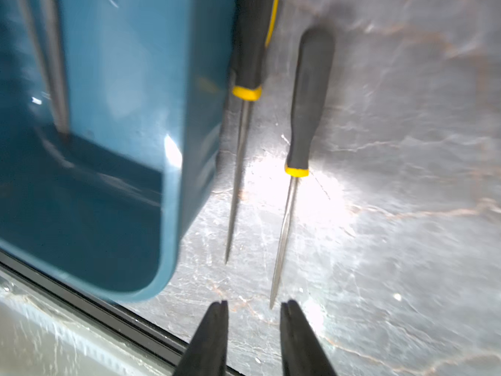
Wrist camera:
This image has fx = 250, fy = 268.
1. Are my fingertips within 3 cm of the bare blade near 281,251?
No
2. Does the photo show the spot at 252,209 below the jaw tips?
No
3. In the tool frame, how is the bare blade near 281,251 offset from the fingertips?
Right by 1.7 cm, down by 2.9 cm, forward by 6.2 cm
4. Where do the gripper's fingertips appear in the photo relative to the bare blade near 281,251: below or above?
Below
